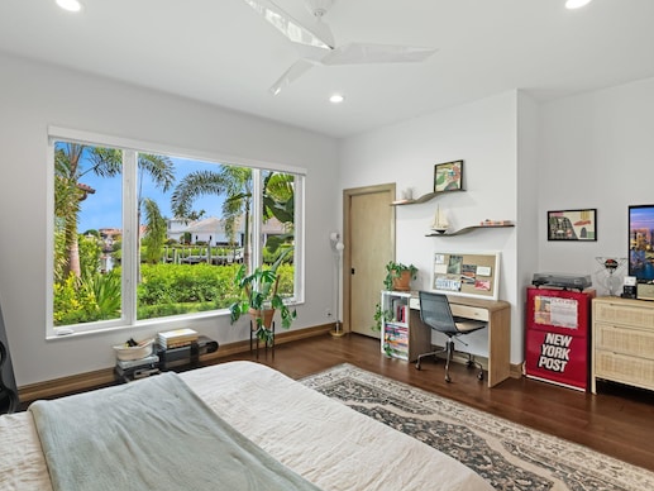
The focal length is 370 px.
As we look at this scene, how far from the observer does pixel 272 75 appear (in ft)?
10.5

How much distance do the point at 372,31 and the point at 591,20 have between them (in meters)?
1.38

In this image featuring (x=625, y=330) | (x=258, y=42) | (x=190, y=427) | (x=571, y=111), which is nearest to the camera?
(x=190, y=427)

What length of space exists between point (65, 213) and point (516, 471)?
12.4 ft

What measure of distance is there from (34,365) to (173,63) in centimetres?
269

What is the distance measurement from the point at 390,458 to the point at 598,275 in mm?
3474

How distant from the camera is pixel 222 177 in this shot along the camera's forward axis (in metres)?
4.21

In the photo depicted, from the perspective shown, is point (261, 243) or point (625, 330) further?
point (261, 243)

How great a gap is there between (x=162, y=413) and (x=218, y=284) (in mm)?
2861

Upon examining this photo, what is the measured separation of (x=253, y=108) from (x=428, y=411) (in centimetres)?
336

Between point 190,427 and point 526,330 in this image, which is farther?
point 526,330

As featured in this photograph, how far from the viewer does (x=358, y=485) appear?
106 centimetres

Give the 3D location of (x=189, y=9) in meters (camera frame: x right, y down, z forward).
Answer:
(-0.86, -1.47, 2.26)

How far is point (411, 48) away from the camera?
85.6 inches

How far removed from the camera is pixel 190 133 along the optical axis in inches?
149

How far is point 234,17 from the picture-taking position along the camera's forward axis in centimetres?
235

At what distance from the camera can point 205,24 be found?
242cm

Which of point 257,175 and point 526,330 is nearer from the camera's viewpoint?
point 526,330

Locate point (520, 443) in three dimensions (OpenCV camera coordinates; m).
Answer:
(1.21, 1.25, 2.48)

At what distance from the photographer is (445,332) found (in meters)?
3.61

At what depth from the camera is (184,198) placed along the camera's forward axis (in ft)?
12.8

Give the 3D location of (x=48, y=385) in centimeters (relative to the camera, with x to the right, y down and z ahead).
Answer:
(-229, 115, 294)

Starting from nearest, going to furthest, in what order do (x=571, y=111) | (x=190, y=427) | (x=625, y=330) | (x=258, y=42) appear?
(x=190, y=427) < (x=258, y=42) < (x=625, y=330) < (x=571, y=111)
